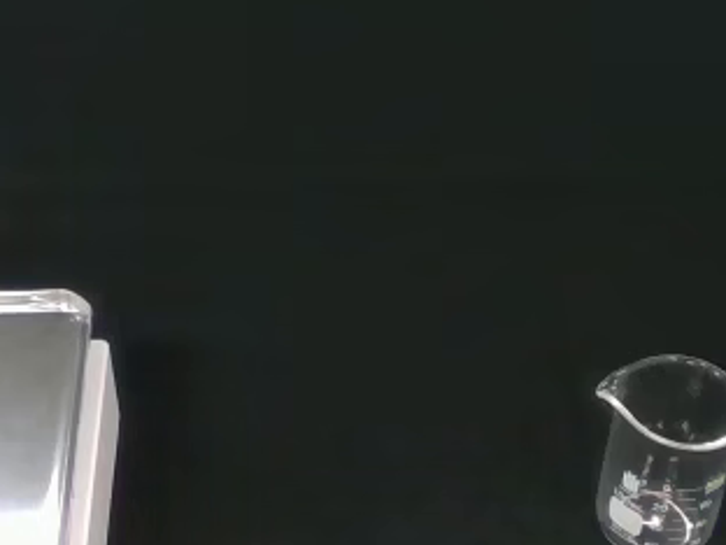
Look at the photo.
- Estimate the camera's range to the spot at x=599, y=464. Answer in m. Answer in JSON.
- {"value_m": 0.662}
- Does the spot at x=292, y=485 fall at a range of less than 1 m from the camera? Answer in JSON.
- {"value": true}
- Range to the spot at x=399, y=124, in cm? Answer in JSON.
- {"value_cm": 85.6}
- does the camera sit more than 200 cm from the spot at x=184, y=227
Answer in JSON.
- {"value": false}
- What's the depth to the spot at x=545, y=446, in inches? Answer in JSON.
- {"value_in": 26.3}
